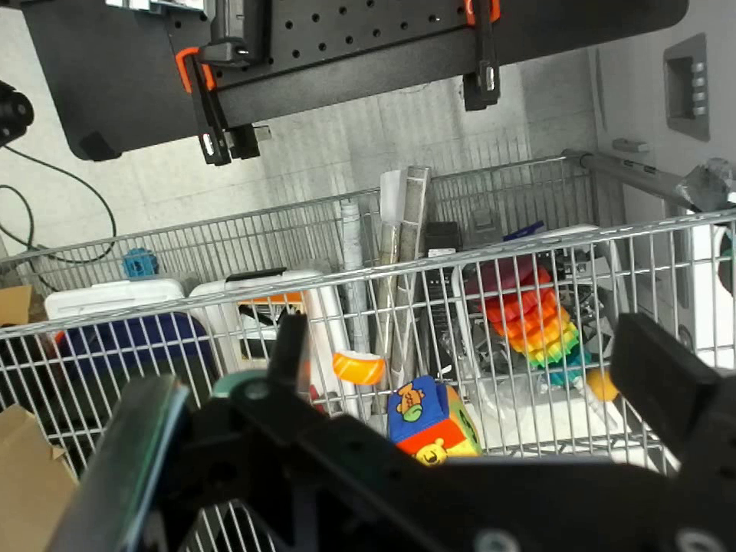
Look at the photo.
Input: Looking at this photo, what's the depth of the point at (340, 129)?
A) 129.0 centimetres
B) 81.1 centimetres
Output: A)
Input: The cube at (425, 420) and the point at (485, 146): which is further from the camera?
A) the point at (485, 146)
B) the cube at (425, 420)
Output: A)
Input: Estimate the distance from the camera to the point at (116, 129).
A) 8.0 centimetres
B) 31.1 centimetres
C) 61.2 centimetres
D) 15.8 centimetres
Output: C)
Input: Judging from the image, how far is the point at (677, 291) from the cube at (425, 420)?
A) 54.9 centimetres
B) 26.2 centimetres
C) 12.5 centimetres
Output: A)
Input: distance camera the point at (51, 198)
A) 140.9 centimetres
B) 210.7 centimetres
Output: A)
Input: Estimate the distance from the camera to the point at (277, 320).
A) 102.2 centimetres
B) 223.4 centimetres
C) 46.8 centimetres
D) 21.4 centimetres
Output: A)
